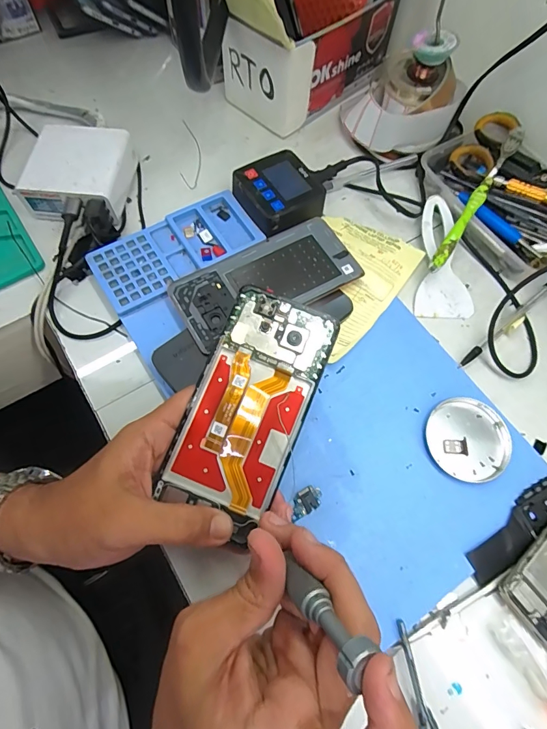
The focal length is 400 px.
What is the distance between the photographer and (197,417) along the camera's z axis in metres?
0.269

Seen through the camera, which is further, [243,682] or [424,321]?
[424,321]

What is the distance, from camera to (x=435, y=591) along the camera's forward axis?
274mm

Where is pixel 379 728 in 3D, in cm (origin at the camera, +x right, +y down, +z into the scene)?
(3.6, 12.3, 13.6)

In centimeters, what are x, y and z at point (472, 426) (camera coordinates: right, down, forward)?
(15.9, 5.0, 32.0)

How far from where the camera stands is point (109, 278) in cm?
35.1

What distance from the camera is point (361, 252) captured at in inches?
15.05

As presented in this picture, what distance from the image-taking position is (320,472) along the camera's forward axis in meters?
0.302

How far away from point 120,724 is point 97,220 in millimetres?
408

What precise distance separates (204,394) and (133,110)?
428mm

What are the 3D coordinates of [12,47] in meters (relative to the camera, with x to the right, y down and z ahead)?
(-0.339, -0.412, 0.523)

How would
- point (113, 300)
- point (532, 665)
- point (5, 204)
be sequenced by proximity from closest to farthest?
point (532, 665), point (113, 300), point (5, 204)

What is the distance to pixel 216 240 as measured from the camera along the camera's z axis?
374 millimetres

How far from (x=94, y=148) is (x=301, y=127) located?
22.8 centimetres

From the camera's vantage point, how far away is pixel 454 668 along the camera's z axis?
0.263 meters

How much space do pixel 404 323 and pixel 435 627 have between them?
232mm

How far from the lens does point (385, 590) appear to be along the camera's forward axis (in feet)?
0.890

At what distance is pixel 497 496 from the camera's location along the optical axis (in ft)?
0.979

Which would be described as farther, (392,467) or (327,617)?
(392,467)

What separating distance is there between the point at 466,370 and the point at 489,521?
4.81 inches

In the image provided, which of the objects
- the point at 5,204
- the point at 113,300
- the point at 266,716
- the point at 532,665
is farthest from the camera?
the point at 5,204

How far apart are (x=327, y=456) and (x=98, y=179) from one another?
0.318 m

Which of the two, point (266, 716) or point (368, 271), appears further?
point (368, 271)
